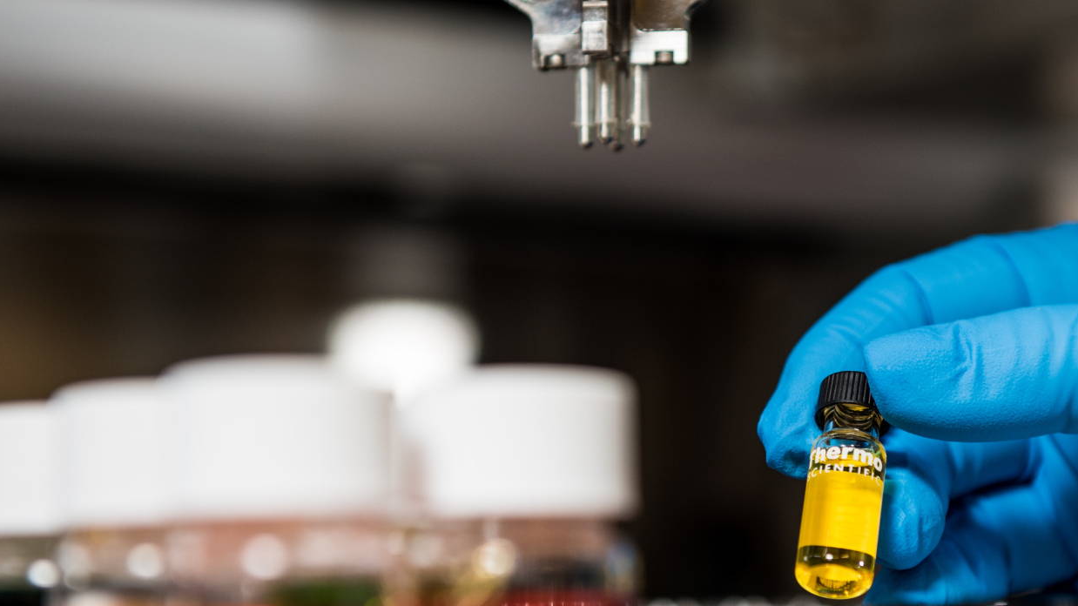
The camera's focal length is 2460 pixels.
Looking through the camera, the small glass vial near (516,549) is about 24.7cm away.
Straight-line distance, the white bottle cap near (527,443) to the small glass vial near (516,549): 1.1cm.
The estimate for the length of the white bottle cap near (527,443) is 2.2cm.
